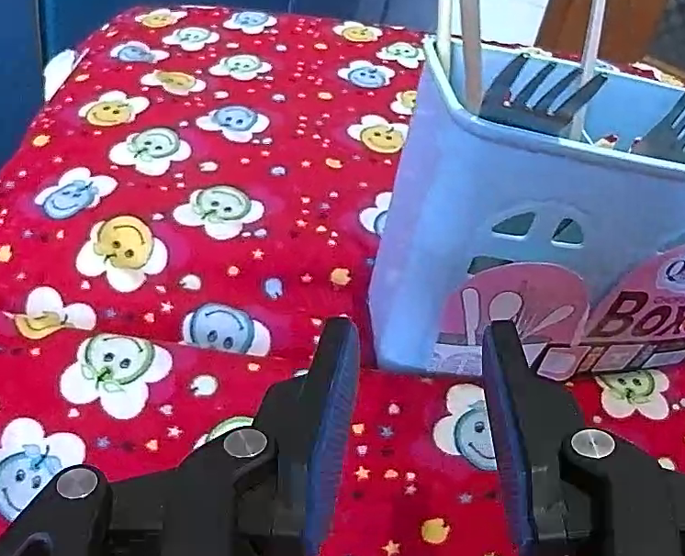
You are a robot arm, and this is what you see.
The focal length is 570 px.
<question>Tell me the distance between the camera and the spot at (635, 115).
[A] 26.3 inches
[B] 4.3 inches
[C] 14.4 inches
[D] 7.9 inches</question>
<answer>D</answer>
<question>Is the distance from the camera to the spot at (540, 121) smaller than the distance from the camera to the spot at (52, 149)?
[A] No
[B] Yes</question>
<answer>B</answer>
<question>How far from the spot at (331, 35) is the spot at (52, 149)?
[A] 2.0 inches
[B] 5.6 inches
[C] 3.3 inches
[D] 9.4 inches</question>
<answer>D</answer>
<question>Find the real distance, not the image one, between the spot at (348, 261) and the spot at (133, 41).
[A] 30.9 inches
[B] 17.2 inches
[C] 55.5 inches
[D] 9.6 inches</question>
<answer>D</answer>
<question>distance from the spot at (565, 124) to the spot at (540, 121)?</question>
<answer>0.3 inches</answer>
